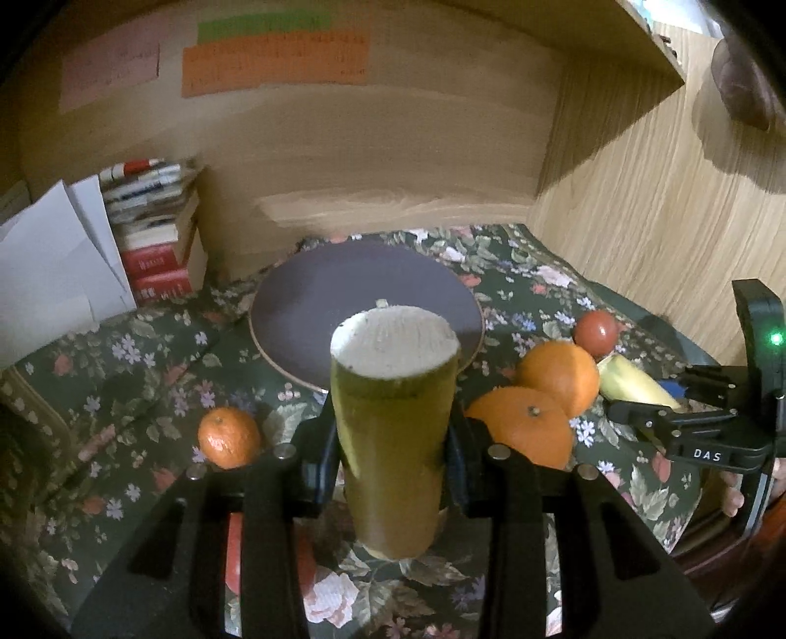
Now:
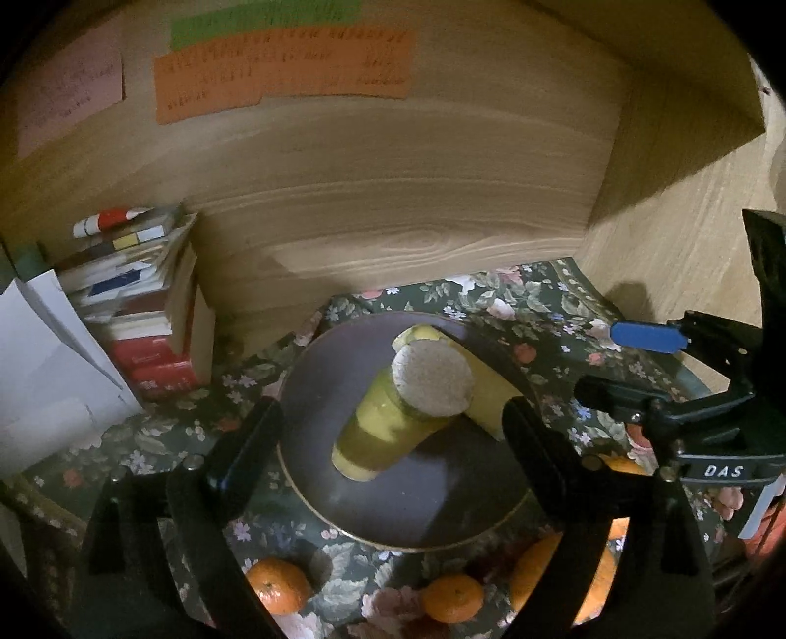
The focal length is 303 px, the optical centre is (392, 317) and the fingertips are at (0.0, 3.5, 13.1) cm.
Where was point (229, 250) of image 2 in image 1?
[226, 199]
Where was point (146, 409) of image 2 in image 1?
[143, 306]
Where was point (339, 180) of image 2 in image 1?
[315, 146]
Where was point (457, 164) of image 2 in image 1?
[409, 136]
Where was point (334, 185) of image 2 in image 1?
[311, 150]
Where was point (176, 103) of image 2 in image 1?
[196, 83]
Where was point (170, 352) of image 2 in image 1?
[173, 257]
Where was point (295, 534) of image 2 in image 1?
[255, 398]
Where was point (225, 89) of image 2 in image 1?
[234, 75]
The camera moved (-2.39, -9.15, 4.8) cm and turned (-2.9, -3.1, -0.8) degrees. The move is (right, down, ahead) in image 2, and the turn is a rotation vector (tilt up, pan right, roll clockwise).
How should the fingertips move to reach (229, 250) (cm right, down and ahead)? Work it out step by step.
In image 1: (226, 199)
Lens distortion: too large to triangulate
Estimated depth ≈ 24.5 cm
Right of the camera ≈ -15.0 cm
Down from the camera ≈ -6.2 cm
Offset = (right, down, depth) - fingertips = (-15.0, -6.2, 24.5) - (0.0, 3.5, 13.1) = (-15.0, -9.7, 11.4) cm
Would the fingertips close on that exact spot? no
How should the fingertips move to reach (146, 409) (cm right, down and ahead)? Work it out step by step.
In image 1: (143, 306)
Lens distortion: too large to triangulate
Estimated depth ≈ 16.4 cm
Right of the camera ≈ -18.6 cm
Down from the camera ≈ 7.0 cm
Offset = (right, down, depth) - fingertips = (-18.6, 7.0, 16.4) - (0.0, 3.5, 13.1) = (-18.6, 3.5, 3.3) cm
Would the fingertips close on that exact spot? no
